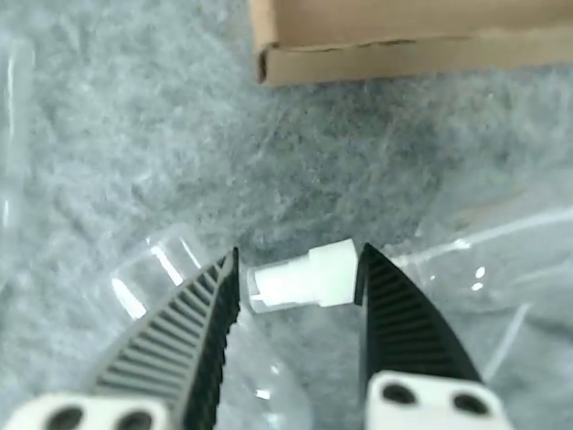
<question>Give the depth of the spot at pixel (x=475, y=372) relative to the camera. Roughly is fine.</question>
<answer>8 centimeters, roughly.</answer>
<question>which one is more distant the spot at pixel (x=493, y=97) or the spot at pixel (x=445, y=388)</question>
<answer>The spot at pixel (x=493, y=97) is the farther one.</answer>
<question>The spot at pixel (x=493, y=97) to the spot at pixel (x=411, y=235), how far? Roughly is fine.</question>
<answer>Roughly 6 centimeters in a straight line.</answer>
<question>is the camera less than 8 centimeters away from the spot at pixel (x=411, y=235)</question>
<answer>No</answer>
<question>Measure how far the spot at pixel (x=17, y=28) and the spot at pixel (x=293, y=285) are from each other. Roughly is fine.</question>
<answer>Best guess: 15 centimeters.</answer>
